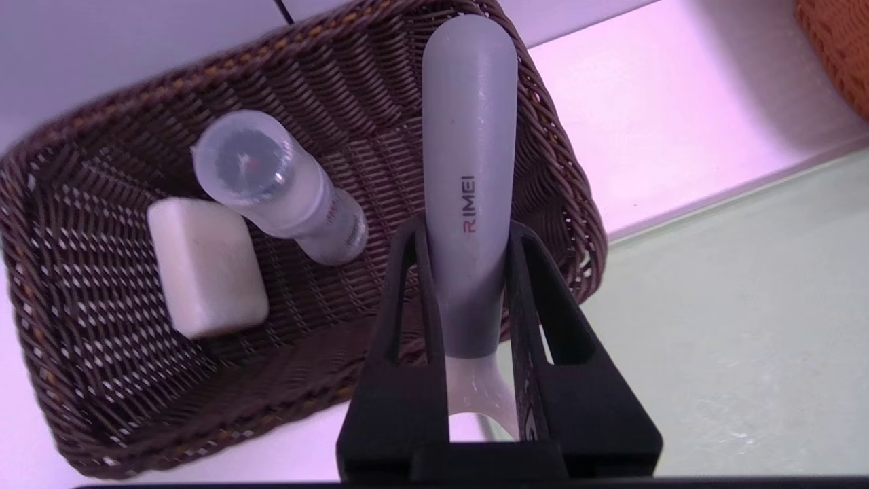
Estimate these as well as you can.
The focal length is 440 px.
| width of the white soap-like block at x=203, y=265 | 0.063 m |
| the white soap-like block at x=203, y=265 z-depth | 0.268 m |
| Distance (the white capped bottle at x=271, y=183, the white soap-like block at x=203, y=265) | 0.135 m |
